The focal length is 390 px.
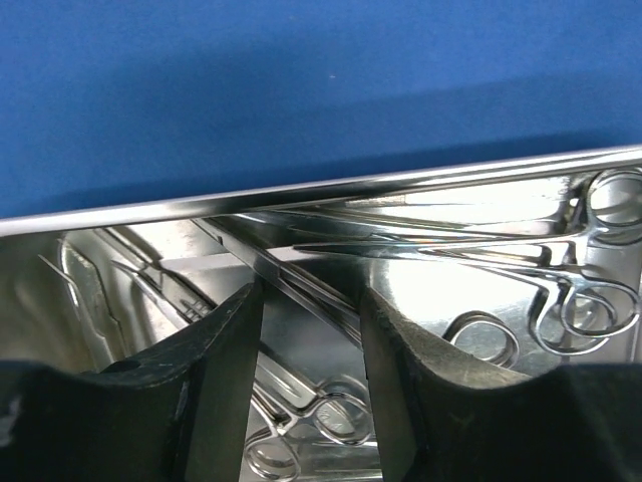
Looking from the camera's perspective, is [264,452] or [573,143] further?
[264,452]

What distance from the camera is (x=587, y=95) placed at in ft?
0.413

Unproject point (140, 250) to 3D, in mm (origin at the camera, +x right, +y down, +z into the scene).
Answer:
(-66, 3, 150)

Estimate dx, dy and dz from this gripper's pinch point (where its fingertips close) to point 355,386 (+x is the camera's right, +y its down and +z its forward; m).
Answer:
(0.020, 0.041, 0.017)

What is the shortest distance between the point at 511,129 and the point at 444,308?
69 mm

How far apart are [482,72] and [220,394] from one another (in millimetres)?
122

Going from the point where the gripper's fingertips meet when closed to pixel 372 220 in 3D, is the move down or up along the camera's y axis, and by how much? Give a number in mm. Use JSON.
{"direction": "up", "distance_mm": 27}

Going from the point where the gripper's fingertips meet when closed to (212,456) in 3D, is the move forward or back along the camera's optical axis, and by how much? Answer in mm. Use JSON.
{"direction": "back", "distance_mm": 70}

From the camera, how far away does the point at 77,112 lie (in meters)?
0.136

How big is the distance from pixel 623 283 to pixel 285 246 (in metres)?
0.125

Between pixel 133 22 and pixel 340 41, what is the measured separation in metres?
0.067

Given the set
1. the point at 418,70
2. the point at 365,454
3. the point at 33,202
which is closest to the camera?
the point at 418,70

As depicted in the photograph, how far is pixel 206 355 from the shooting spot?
80mm

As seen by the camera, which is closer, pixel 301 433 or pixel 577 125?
pixel 577 125

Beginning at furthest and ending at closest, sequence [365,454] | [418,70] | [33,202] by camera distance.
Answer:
[365,454] > [33,202] > [418,70]

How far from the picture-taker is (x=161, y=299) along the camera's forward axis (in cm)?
15.7

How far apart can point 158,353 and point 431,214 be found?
100 millimetres

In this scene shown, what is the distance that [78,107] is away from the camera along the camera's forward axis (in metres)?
0.135

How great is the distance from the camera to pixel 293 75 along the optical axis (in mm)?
129

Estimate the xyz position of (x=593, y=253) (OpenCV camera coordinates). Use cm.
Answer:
(10.1, 0.4, 14.1)

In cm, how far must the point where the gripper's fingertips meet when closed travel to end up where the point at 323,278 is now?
0.8

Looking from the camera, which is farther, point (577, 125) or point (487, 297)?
point (487, 297)

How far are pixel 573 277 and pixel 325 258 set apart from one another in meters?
0.092

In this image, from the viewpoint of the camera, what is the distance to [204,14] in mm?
124

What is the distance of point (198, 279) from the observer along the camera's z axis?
154 millimetres

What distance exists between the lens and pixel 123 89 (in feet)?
0.435

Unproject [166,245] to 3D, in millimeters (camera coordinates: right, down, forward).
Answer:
(-56, 1, 150)
